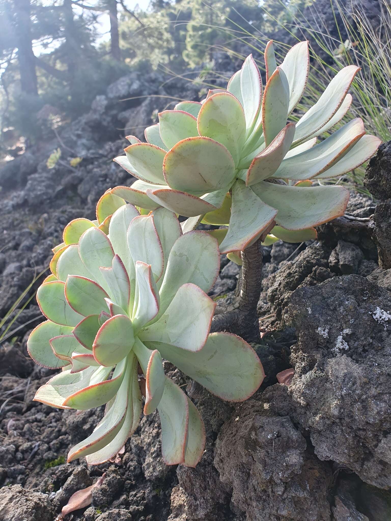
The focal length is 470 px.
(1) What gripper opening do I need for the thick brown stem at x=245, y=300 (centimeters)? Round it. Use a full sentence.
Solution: The thick brown stem at x=245, y=300 measures 2 cm across.
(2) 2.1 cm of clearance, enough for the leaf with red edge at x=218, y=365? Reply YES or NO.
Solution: NO
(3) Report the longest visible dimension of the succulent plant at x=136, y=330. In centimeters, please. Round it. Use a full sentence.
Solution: From one end to the other, the succulent plant at x=136, y=330 is roughly 23 cm.
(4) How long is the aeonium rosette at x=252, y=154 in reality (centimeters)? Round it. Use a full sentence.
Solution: The real-world length of the aeonium rosette at x=252, y=154 comes to approximately 22 cm.
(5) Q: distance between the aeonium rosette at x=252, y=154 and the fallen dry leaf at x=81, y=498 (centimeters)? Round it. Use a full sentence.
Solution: The aeonium rosette at x=252, y=154 and the fallen dry leaf at x=81, y=498 sit about 38 cm from each other.
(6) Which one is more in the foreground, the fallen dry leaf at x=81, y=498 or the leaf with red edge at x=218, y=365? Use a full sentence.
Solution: Out of the fallen dry leaf at x=81, y=498 and the leaf with red edge at x=218, y=365, closest to the camera is the leaf with red edge.
